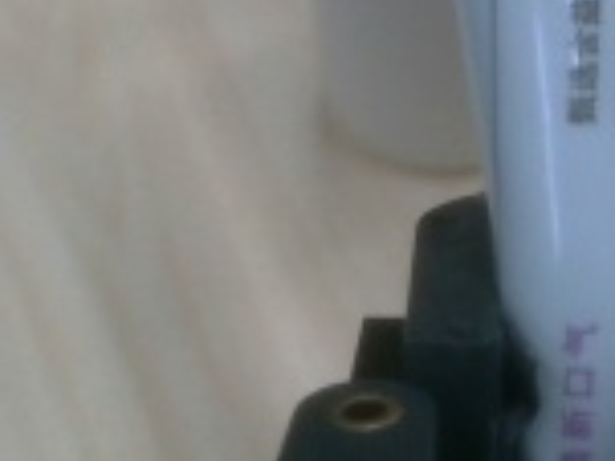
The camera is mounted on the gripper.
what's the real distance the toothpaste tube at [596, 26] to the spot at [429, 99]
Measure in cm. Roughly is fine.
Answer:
15 cm
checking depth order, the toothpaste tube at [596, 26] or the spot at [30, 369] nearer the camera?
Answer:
The toothpaste tube at [596, 26]
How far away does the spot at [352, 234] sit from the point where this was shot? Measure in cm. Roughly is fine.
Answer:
25 cm
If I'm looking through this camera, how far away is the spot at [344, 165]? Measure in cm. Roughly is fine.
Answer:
26 cm
